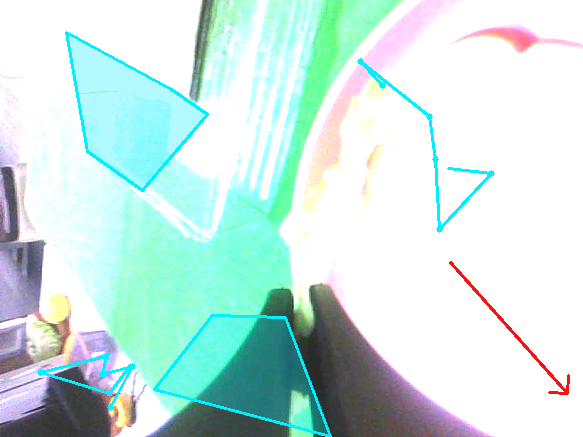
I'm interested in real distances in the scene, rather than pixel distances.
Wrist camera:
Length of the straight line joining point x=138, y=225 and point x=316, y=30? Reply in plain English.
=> Around 9.3 inches.
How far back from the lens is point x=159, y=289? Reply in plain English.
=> Looks like 14.5 inches.
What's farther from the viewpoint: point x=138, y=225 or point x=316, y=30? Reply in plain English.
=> My answer is point x=138, y=225.
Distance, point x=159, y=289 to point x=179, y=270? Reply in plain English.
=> They're about 1.5 inches apart.
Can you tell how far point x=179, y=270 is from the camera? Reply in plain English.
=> Roughly 13.6 inches.
